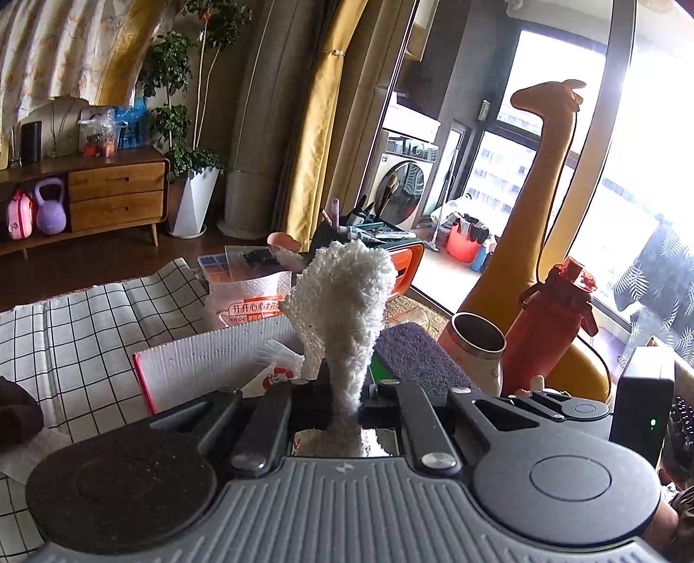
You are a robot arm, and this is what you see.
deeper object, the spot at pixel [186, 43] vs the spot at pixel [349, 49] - the spot at pixel [349, 49]
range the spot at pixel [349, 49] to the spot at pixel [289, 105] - 1.4 feet
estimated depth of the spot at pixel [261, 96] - 4.6 feet
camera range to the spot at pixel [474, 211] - 9.1 feet
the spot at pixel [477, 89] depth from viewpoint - 7.1 feet
